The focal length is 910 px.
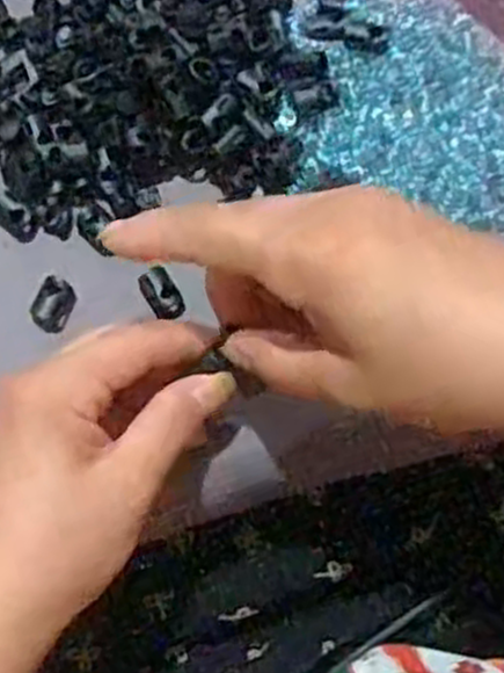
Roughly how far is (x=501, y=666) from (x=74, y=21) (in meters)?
0.333

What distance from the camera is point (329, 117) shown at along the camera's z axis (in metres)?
0.400

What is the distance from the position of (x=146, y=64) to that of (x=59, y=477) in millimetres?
189

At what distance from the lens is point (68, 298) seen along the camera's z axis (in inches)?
14.98

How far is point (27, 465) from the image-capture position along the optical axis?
0.983 feet

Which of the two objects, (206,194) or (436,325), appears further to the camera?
(206,194)

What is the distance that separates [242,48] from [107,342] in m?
0.158

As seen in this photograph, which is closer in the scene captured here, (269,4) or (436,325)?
(436,325)

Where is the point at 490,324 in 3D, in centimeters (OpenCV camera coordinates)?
(6.9, -0.4, 27.2)

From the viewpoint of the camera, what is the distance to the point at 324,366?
0.296 metres

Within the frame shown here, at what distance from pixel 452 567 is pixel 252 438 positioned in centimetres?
13.7

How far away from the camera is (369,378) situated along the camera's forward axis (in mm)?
284

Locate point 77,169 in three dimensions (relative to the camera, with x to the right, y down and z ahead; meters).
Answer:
(-0.076, -0.072, 0.387)

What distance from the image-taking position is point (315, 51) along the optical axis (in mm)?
401

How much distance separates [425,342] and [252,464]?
4.98 inches

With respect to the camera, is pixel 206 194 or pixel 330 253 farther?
pixel 206 194

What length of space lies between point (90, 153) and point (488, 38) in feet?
0.637

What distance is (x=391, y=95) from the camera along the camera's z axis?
0.409 meters

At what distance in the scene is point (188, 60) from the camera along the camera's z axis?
39.0 cm

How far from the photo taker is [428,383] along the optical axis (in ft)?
0.923

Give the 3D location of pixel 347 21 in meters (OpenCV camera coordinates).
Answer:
(0.043, -0.143, 0.411)
